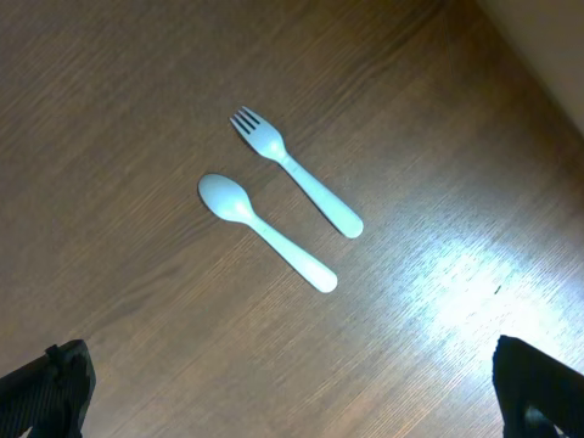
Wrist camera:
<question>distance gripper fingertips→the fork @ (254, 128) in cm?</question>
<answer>My estimate: 28.5 cm.</answer>
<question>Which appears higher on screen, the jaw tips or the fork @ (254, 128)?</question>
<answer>The fork @ (254, 128) is higher in the image.</answer>
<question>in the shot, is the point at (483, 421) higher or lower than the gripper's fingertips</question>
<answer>In the shot, the point at (483, 421) appears lower than the gripper's fingertips.</answer>
